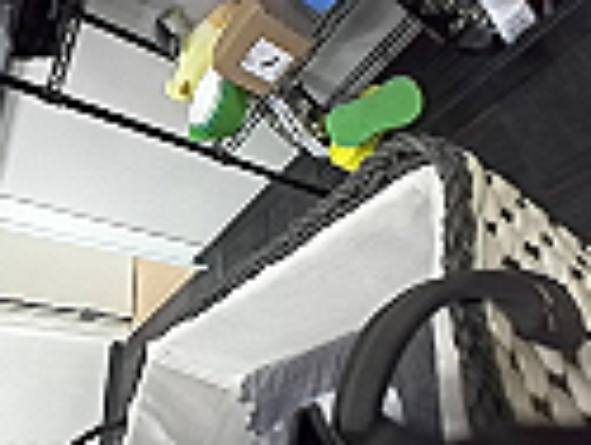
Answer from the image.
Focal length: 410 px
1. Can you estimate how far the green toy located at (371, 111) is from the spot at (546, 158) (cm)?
approx. 41.6cm
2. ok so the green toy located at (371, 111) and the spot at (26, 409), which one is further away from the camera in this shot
the spot at (26, 409)
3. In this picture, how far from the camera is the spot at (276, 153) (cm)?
approx. 165.0cm
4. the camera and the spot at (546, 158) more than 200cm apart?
nope
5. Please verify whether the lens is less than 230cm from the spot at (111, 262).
nope
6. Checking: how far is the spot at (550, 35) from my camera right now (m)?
approx. 1.058m
